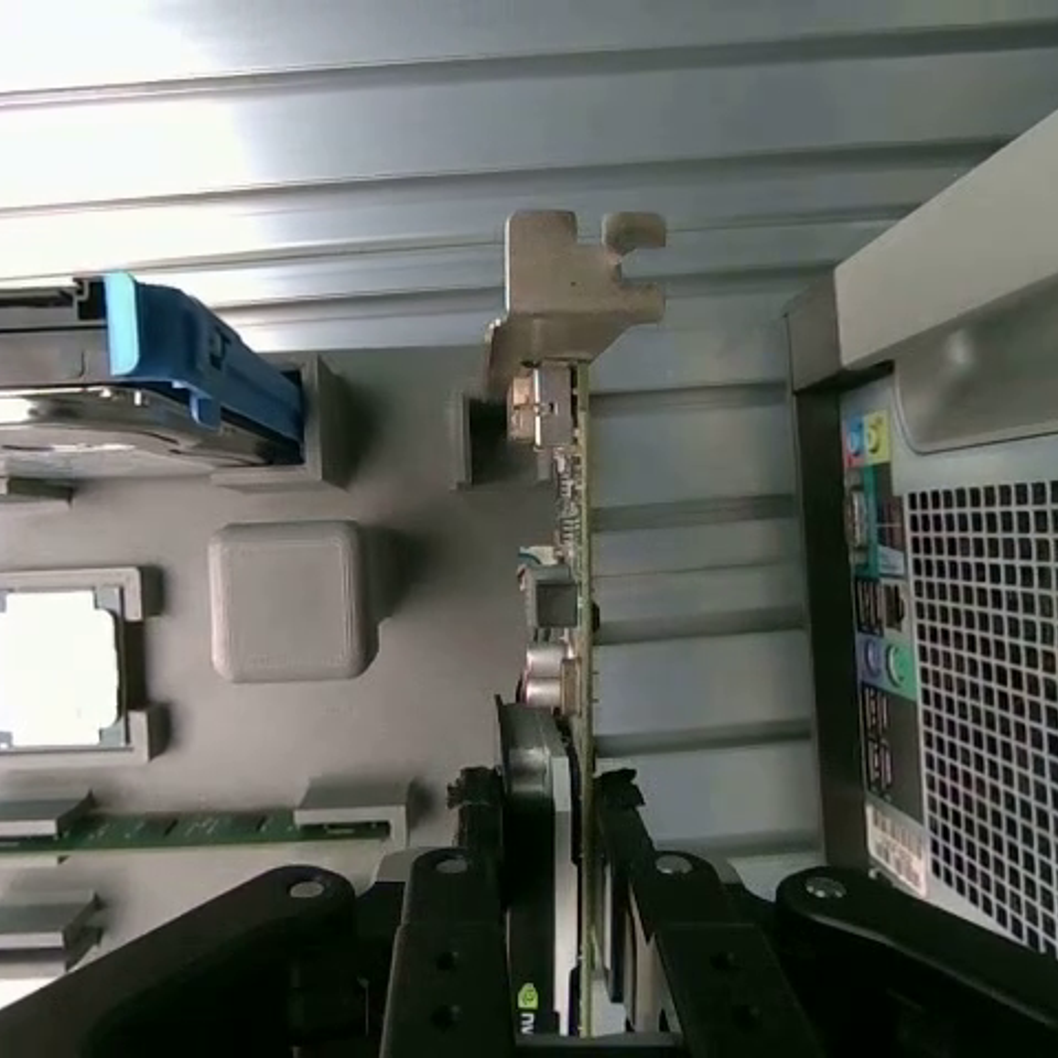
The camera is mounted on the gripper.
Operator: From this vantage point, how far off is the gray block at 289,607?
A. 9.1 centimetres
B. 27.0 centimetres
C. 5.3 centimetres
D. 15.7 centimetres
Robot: D
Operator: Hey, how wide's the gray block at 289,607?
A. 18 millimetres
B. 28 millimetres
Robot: B
